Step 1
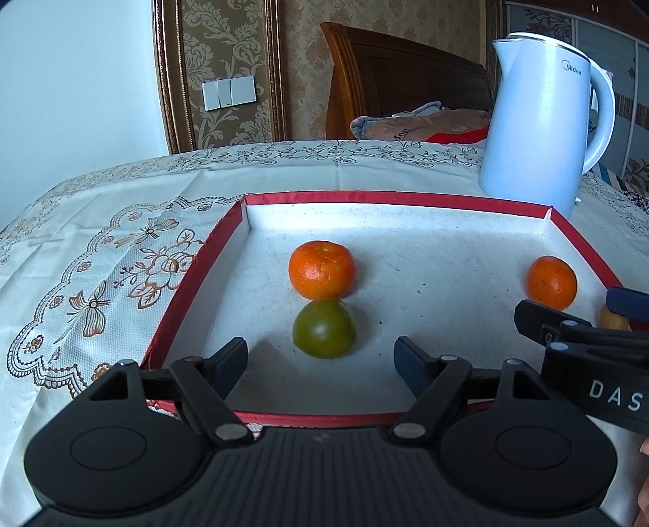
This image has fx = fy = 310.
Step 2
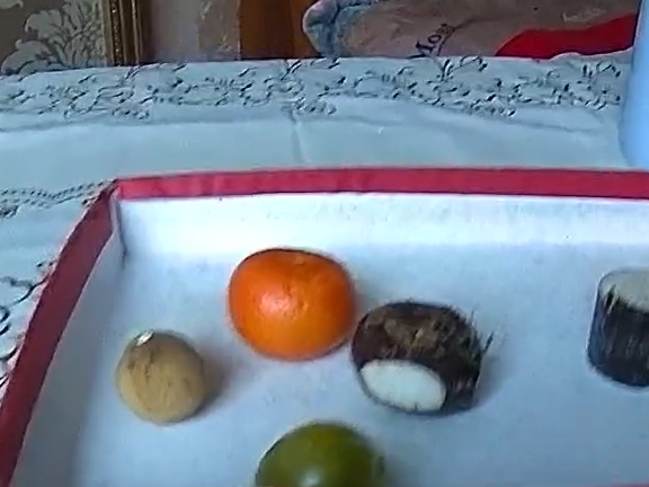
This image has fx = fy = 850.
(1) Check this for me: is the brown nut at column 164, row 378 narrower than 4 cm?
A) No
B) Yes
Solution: B
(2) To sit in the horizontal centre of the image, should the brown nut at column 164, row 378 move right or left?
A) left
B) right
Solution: B
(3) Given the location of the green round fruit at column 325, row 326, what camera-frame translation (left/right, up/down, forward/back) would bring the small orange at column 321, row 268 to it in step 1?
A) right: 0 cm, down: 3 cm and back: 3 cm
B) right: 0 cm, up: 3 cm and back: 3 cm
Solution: A
